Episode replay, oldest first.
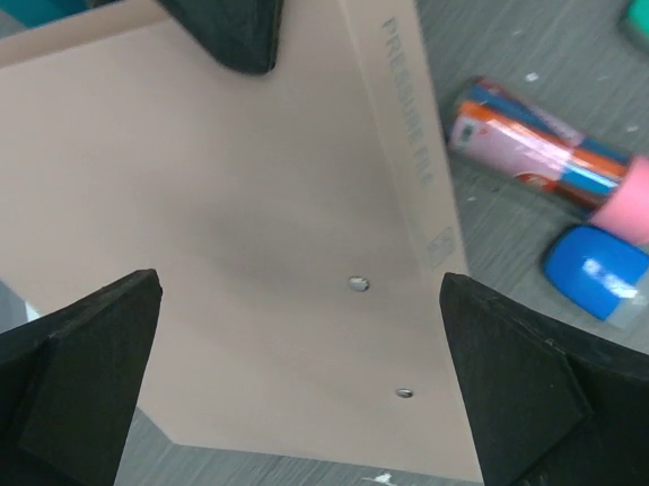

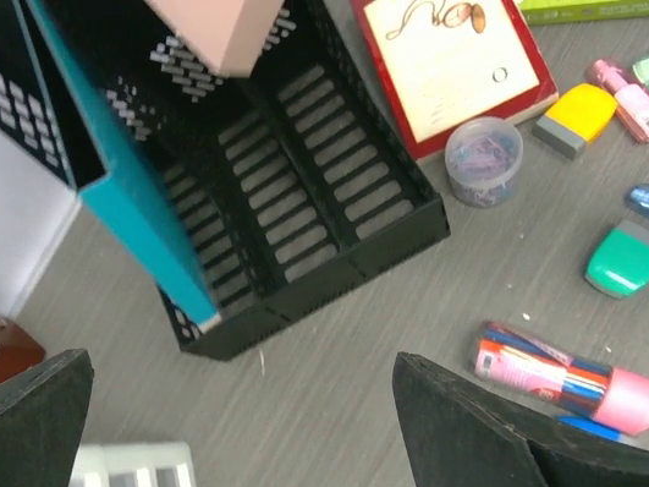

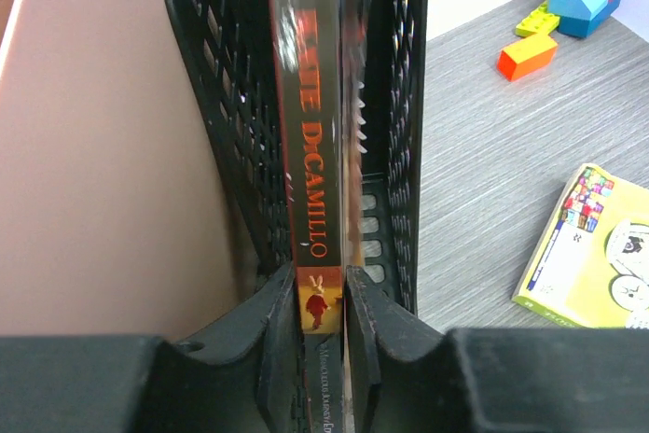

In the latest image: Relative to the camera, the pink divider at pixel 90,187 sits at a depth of 10.1 cm.
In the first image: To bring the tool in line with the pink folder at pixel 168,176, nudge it left.
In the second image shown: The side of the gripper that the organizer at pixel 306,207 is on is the right.
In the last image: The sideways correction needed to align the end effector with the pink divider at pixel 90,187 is 5.7 cm to the left.
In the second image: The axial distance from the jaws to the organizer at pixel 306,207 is 33.7 cm.
